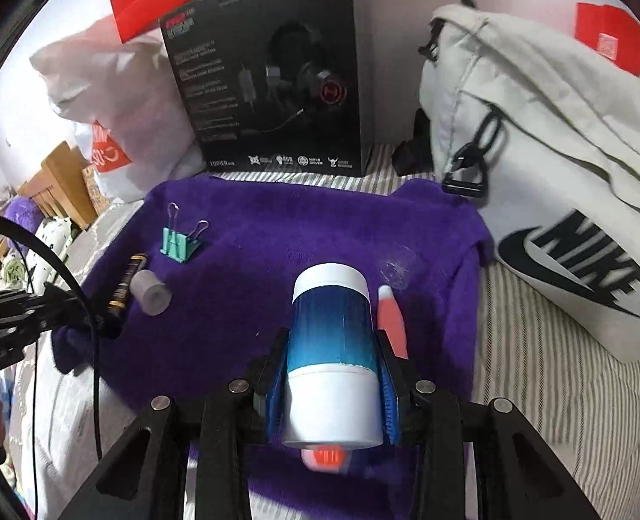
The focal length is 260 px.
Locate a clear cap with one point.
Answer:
(397,269)

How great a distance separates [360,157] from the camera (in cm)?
25.7

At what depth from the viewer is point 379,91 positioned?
0.889ft

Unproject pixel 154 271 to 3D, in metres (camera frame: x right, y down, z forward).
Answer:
(-0.165, 0.010, 0.225)

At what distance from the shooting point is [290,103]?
226mm

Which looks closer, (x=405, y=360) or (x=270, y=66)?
(x=405, y=360)

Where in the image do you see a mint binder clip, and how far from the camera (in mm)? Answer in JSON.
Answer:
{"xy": [180, 243], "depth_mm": 220}

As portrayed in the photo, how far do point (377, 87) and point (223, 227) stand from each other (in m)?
0.244

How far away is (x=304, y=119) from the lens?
0.237 m

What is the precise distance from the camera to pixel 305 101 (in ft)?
0.723

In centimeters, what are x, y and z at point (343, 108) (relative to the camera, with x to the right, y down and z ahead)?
(2.0, -14.2, 21.8)

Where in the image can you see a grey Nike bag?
(554,170)

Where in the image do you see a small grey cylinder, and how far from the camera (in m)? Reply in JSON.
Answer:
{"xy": [153, 297], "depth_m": 0.182}

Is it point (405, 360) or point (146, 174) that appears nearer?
point (405, 360)

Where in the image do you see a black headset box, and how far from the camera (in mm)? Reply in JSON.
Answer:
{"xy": [271, 75], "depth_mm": 204}

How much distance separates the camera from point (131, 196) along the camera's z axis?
31.6 centimetres

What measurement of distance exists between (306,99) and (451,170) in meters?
0.153

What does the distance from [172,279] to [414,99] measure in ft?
1.091

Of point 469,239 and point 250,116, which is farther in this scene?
point 250,116

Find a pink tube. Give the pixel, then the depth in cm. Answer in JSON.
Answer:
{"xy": [394, 320], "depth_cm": 15.5}

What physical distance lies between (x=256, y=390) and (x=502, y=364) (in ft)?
0.524

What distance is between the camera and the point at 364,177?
0.278 meters

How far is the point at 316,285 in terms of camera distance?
0.108 meters
